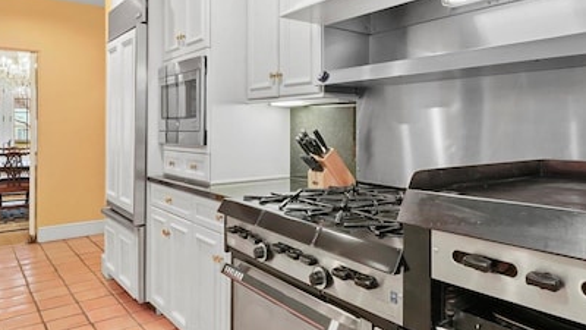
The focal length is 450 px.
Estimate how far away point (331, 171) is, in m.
2.221
